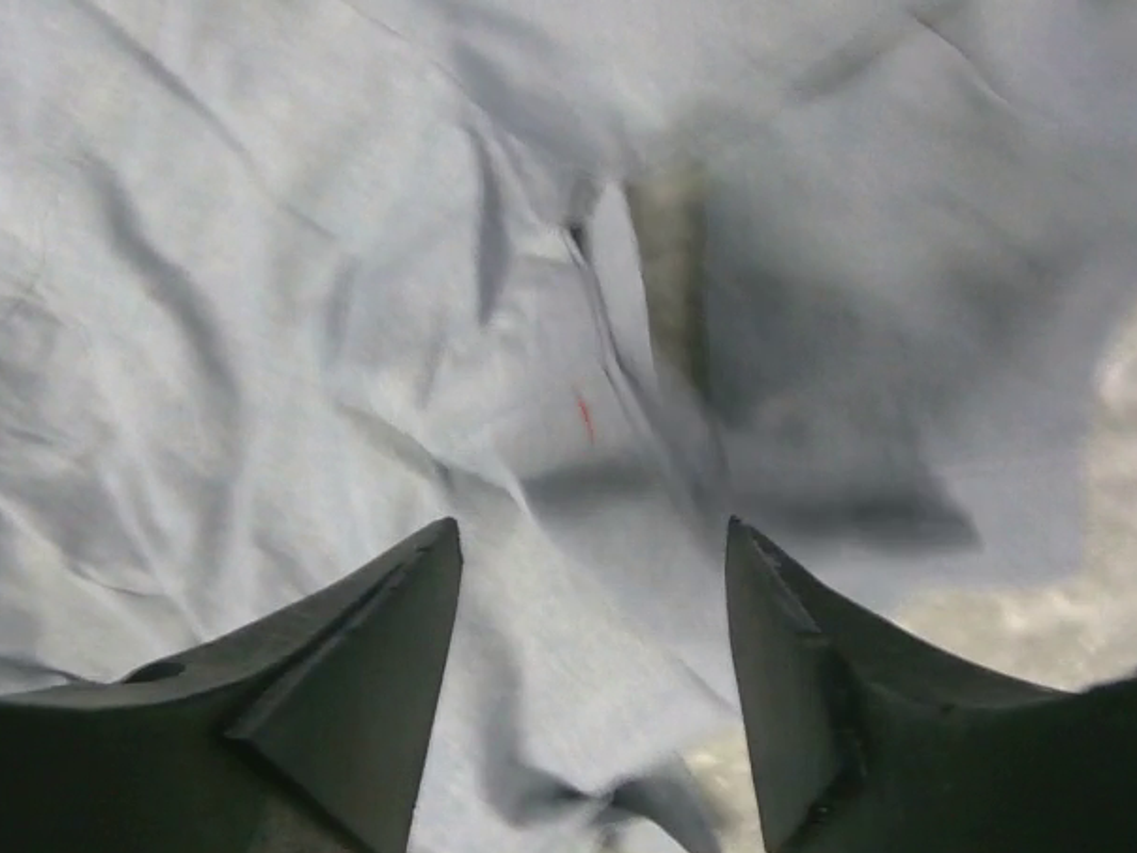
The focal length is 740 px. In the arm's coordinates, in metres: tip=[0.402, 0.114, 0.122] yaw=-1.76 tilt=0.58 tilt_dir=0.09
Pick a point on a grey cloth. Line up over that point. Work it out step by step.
Grey cloth: at (309, 321)
Spot straight below the gripper: (660, 407)
Error right in the picture ≈ -0.125 m
Error up in the picture ≈ 0.026 m
Picture right, in the arm's axes = (cos(yaw), sin(yaw)) = (cos(-1.76), sin(-1.76)) = (-0.188, -0.982)
Picture up, in the arm's axes = (-sin(yaw), cos(yaw)) = (0.982, -0.188)
Move = error right × picture right + error up × picture up = -0.125 × (-0.188, -0.982) + 0.026 × (0.982, -0.188) = (0.049, 0.118) m
New position = tip + move = (0.402, 0.114) + (0.049, 0.118) = (0.451, 0.232) m
Length of the move = √(0.049² + 0.118²) = 0.128 m
Already lined up (within 0.02 m)? 0.128 ≥ 0.02, so no
